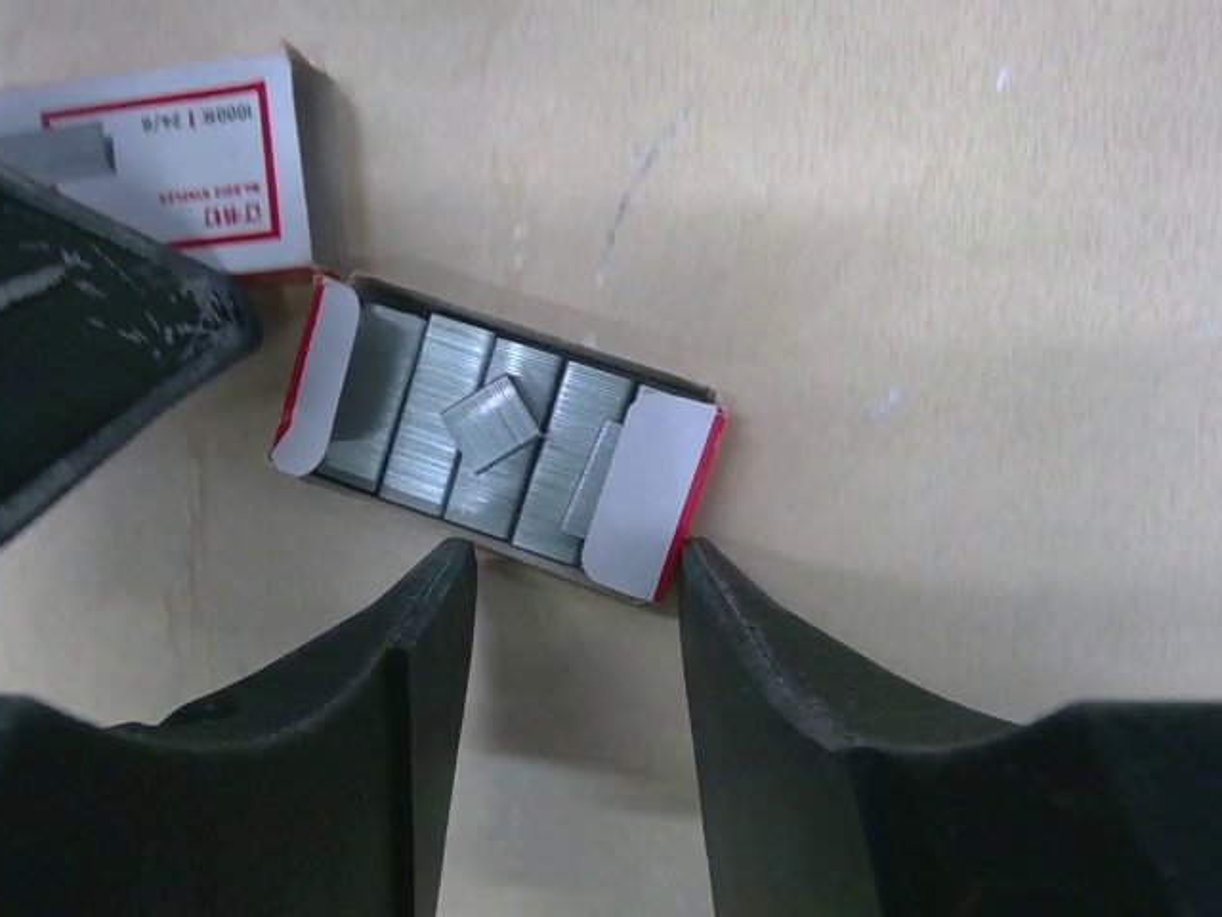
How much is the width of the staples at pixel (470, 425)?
1.3 cm.
